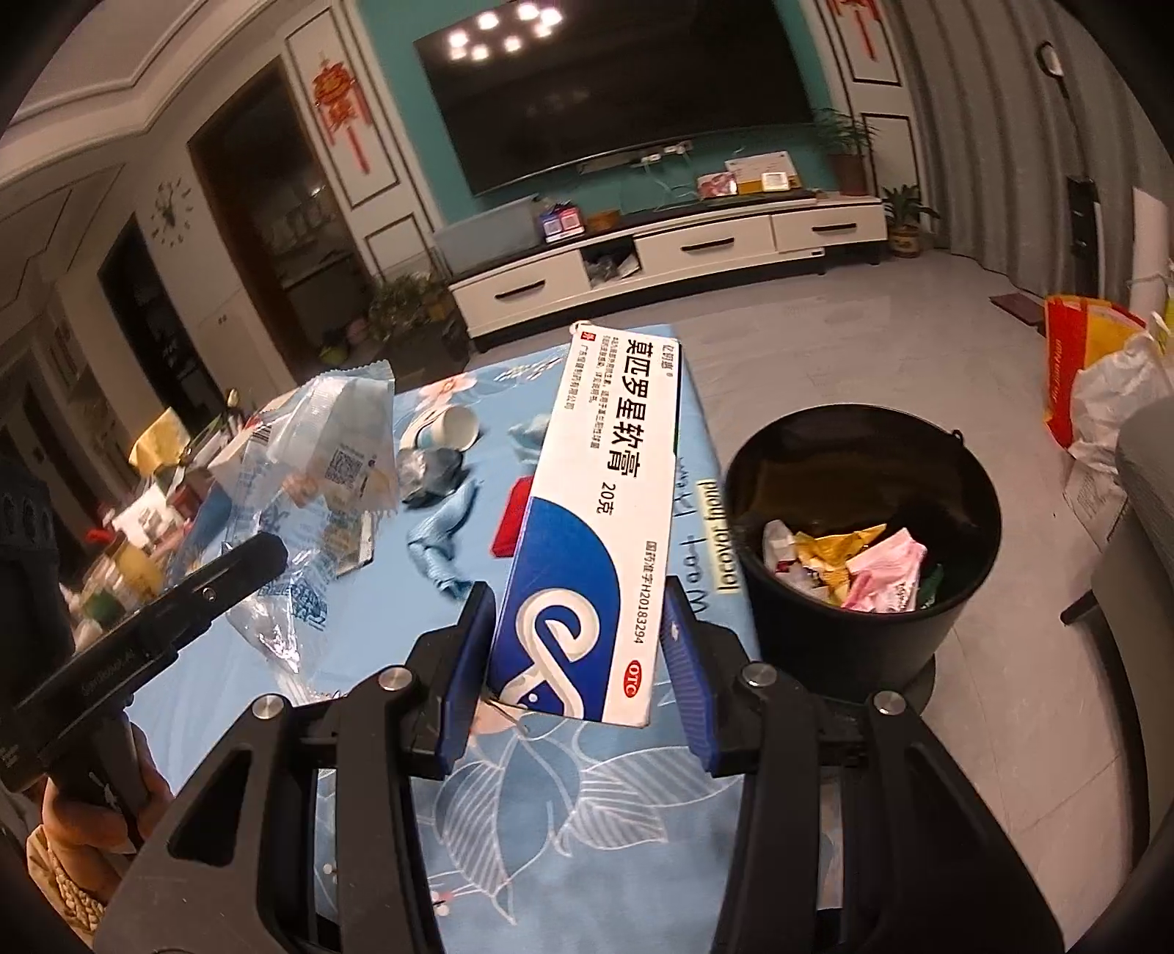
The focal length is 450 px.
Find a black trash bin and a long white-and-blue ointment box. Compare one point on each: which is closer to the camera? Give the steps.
Black trash bin: at (866, 544), depth ≈ 36.8 cm
Long white-and-blue ointment box: at (602, 529), depth ≈ 12.0 cm
Compare the depths: 12.0 < 36.8
Answer: long white-and-blue ointment box
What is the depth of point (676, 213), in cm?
166.5
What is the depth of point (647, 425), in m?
0.139
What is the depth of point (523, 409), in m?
0.541
